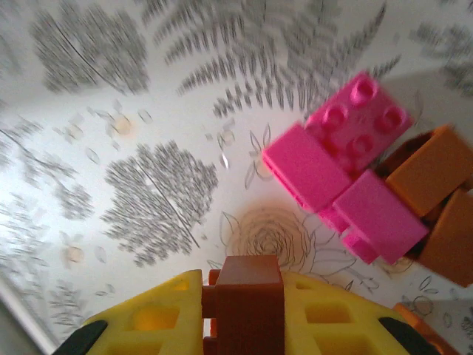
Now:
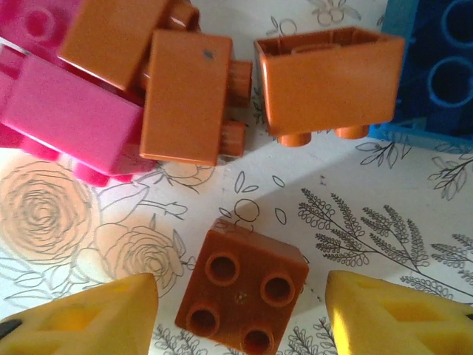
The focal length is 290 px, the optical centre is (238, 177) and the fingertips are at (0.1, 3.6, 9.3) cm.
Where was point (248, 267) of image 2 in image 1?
out of view
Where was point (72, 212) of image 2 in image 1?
[291, 255]
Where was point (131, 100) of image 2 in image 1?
[422, 223]
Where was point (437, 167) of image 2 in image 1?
out of view
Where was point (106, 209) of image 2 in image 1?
[318, 263]
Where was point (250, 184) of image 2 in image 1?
[433, 287]
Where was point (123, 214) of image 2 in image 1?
[329, 271]
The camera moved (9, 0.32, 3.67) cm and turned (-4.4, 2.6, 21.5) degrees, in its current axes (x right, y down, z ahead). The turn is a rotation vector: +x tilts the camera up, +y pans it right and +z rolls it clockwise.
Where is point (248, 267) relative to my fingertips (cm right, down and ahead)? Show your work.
Same point in image 1: out of view, so can't triangulate
Depth ≈ 8.2 cm
Right of the camera = (x - centre x) * depth / focal length = (248 - 238) * 8.2 / 290 = 0.3 cm
Down from the camera = (y - centre y) * depth / focal length = (267 - 177) * 8.2 / 290 = 2.5 cm
From the fingertips = (right, down, depth) - fingertips = (0.3, 2.5, 8.2) - (0.1, 3.6, 9.3) = (0.2, -1.1, -1.1) cm
Between the fingers? maybe
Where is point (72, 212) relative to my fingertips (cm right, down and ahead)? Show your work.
Same point in image 1: (291, 255)
Lens distortion: small
With the camera's turn undone = (291, 255) rotated by (4.4, -2.6, -21.5) degrees = (297, 210)
Disparity in x = 297 - 72 = 225 px
Pixels from centre = 297 - 238 = 59 px
Depth = (focal length * move right - pixels from centre * move ahead) / disparity = (290 * 9 - 59 * 3.67) / 225 = (2610 - 216.53) / 225 = 2393.47 / 225 = 10.6 cm
Right of the camera = (x - centre x) * depth / focal length = (72 - 238) * 10.6 / 290 = -6.1 cm
Down from the camera = (y - centre y) * depth / focal length = (212 - 177) * 10.6 / 290 = 1.3 cm
From the fingertips = (right, down, depth) - fingertips = (-6.1, 1.3, 10.6) - (0.1, 3.6, 9.3) = (-6.2, -2.3, 1.3) cm
Between the fingers? no
